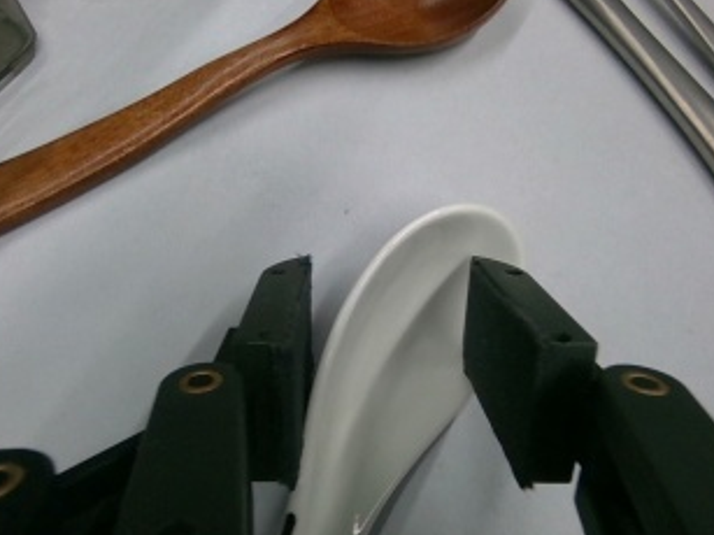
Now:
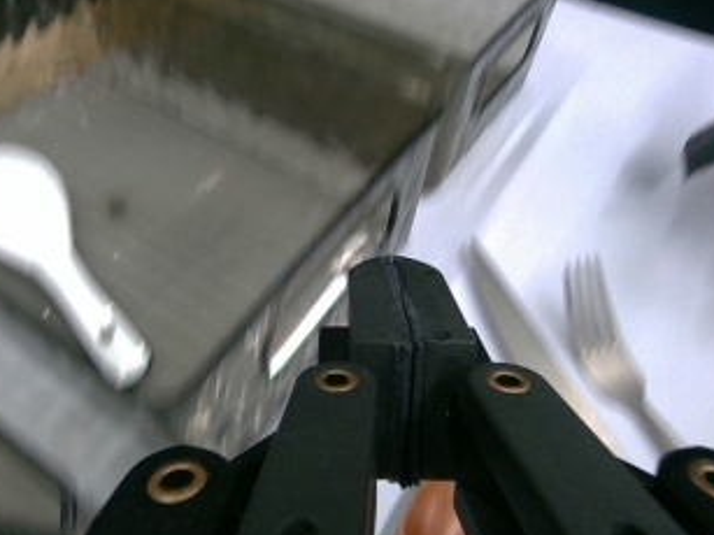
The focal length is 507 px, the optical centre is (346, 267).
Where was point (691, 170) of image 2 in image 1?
out of view
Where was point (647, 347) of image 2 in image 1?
out of view
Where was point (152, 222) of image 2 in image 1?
out of view
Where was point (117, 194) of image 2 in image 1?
out of view
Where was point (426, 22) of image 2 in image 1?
out of view
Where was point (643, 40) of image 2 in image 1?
out of view
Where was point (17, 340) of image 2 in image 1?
out of view
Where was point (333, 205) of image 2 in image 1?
out of view
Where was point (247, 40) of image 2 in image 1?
out of view
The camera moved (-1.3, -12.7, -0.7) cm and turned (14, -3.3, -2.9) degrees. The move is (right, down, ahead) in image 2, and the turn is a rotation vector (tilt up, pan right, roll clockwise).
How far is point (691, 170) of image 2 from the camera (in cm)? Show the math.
Match in image 1: out of view, so can't triangulate
Depth: about 26.4 cm
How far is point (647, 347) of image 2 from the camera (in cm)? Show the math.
Match in image 1: out of view, so can't triangulate
Depth: about 22.7 cm
